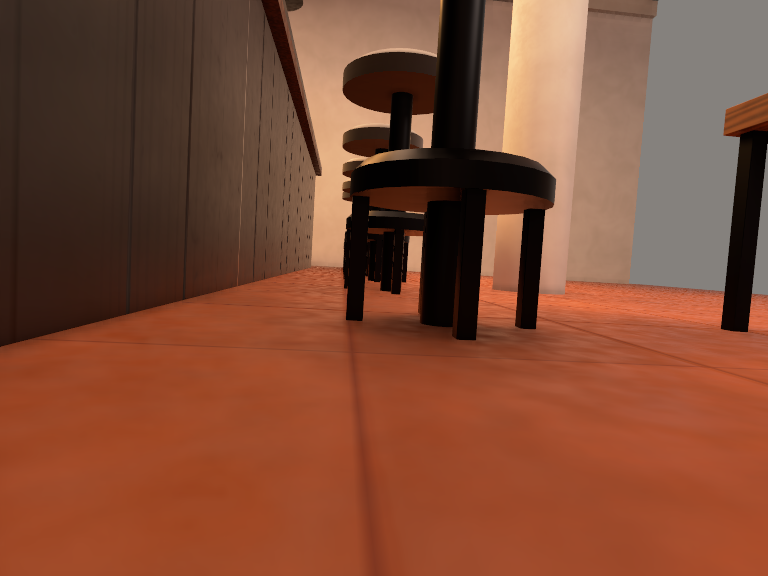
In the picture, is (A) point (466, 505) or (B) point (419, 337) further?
(B) point (419, 337)

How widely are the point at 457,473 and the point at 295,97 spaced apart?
2.703 meters

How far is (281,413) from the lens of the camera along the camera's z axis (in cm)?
31.8

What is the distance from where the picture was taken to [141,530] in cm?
17.7

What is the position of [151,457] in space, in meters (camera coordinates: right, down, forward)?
(-0.119, 0.087, 0.239)

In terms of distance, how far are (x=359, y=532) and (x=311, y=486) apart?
43mm

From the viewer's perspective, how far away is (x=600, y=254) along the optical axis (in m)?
6.706

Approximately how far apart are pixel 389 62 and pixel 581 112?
6021 mm

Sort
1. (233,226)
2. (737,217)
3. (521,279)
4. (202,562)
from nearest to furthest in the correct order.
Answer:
(202,562) → (521,279) → (737,217) → (233,226)

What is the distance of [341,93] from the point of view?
6.245 metres

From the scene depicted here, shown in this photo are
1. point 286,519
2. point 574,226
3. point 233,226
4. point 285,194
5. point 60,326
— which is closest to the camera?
point 286,519

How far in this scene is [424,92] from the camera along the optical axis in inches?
65.57

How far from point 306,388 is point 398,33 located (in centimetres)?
685.2

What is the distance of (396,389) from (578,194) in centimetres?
695.5

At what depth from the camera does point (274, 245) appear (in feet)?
7.475

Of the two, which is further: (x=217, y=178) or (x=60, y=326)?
(x=217, y=178)

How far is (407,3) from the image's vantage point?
6.251m

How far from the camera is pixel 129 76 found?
2.296 feet

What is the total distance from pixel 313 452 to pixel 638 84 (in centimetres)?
790.1

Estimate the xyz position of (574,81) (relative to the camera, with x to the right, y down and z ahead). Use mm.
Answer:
(905, -981, 2214)

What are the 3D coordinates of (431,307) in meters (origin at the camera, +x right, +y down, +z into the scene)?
(0.084, 0.034, 0.822)

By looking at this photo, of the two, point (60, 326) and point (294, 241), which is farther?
point (294, 241)

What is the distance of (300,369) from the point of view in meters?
0.446
